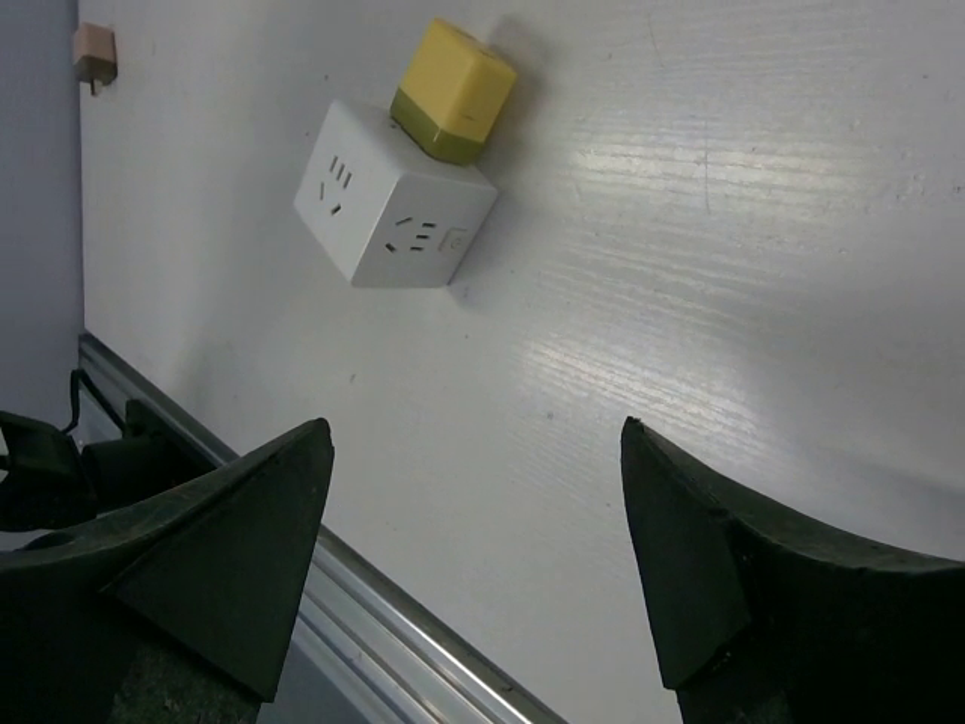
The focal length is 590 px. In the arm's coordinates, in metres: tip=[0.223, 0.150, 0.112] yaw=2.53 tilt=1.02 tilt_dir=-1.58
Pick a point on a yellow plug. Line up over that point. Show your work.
Yellow plug: pixel (450, 97)
Spot straight below the gripper: (668, 387)
Error right in the image: about -0.079 m
Error up in the image: about 0.116 m
Image right, in the arm's axes = (cos(yaw), sin(yaw)) = (cos(2.53), sin(2.53)) = (-0.819, 0.574)
Image up, in the arm's axes = (-sin(yaw), cos(yaw)) = (-0.574, -0.819)
Move = error right * image right + error up * image up = -0.079 * (-0.819, 0.574) + 0.116 * (-0.574, -0.819) = (-0.002, -0.140) m
Target = tip + move = (0.223, 0.150) + (-0.002, -0.140) = (0.221, 0.010) m
Distance to move = sqrt((-0.002)^2 + (-0.140)^2) = 0.140 m
Lined up before the move (within 0.02 m)? 0.140 >= 0.02, so no
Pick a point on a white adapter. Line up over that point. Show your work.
White adapter: pixel (397, 214)
Spot straight below the gripper: (668, 387)
Error right in the image: about -0.094 m
Error up in the image: about 0.068 m
Image right, in the arm's axes = (cos(yaw), sin(yaw)) = (cos(2.53), sin(2.53)) = (-0.819, 0.574)
Image up, in the arm's axes = (-sin(yaw), cos(yaw)) = (-0.574, -0.819)
Move = error right * image right + error up * image up = -0.094 * (-0.819, 0.574) + 0.068 * (-0.574, -0.819) = (0.038, -0.110) m
Target = tip + move = (0.223, 0.150) + (0.038, -0.110) = (0.261, 0.040) m
Distance to move = sqrt(0.038^2 + (-0.110)^2) = 0.116 m
Lined up before the move (within 0.02 m)? 0.116 >= 0.02, so no
